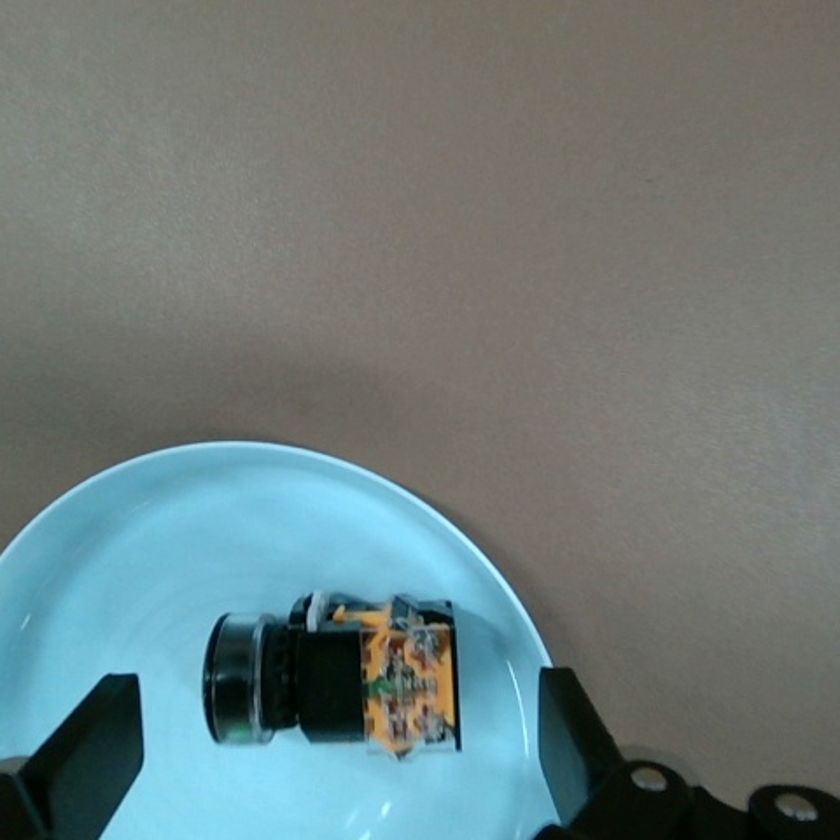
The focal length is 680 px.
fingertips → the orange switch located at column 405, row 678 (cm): 2.0
